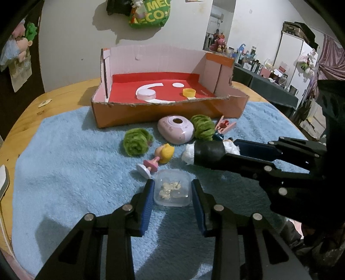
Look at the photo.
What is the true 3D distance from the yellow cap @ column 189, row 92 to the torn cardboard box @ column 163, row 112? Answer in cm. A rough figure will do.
13 centimeters
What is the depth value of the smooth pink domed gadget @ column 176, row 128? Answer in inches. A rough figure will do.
7 inches
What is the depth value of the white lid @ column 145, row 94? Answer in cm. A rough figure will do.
25 centimeters
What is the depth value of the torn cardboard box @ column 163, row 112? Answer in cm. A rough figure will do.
18 centimeters
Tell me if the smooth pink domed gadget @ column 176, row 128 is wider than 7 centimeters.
no
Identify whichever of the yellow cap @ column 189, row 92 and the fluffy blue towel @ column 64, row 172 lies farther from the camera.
the yellow cap
